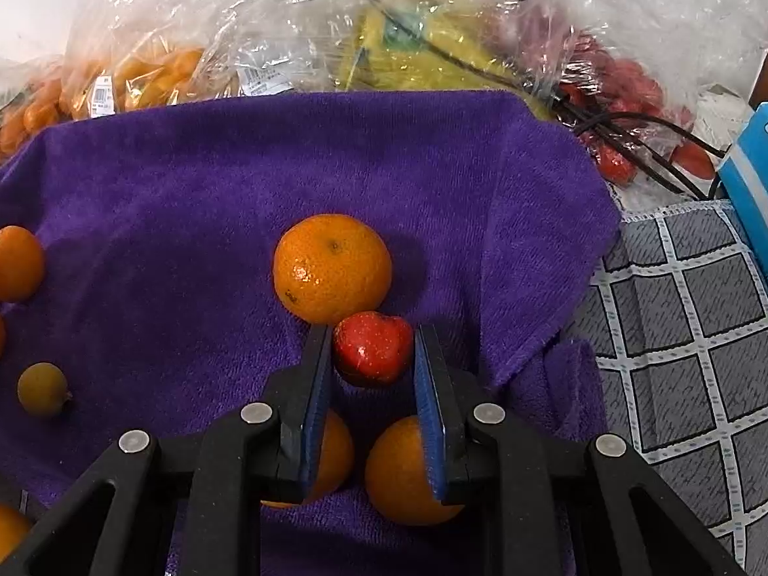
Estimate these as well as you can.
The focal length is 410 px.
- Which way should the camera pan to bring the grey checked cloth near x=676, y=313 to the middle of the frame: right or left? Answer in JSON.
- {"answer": "right"}
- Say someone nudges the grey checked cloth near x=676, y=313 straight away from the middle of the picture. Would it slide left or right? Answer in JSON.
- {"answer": "right"}
